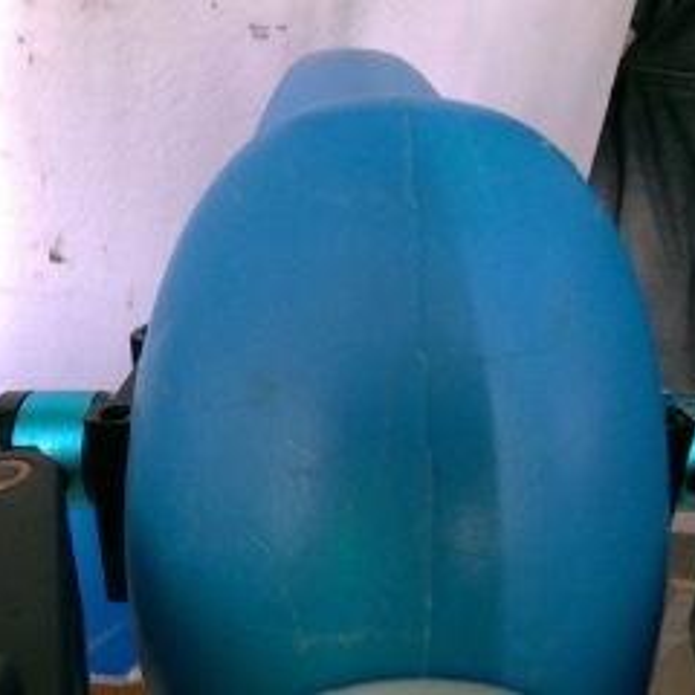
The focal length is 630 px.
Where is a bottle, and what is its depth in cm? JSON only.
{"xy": [392, 403], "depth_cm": 6.4}
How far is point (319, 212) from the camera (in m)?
0.071
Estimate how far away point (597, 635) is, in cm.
6.3
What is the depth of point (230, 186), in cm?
7.7
